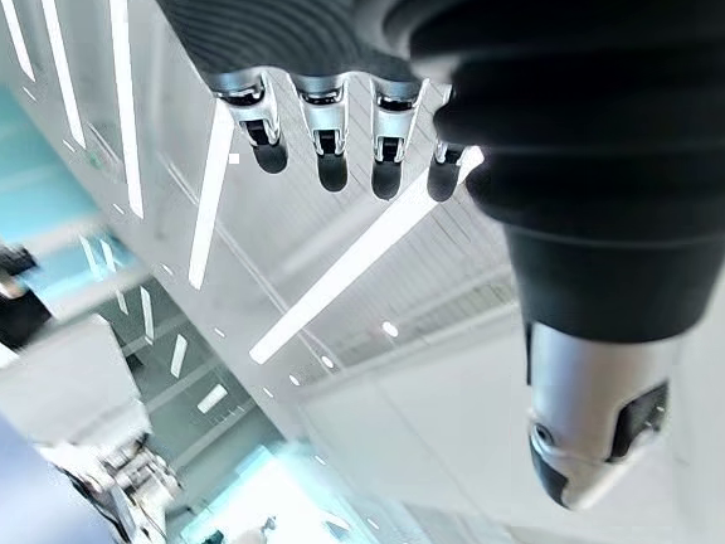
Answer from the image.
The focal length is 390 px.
**which one is more distant the spot at (480, 68) or the spot at (335, 52)**
spot at (335, 52)

**which one is more distant the spot at (609, 329) or the spot at (326, 159)**
spot at (326, 159)

**which one is more distant the spot at (663, 345) or the spot at (414, 351)**
spot at (414, 351)

**Looking at this photo, what's the depth of the spot at (388, 195), in cm? Digits only.**
20

**For the log: distance between the spot at (609, 329) and the spot at (663, 345), in cm? Digits only.**
1

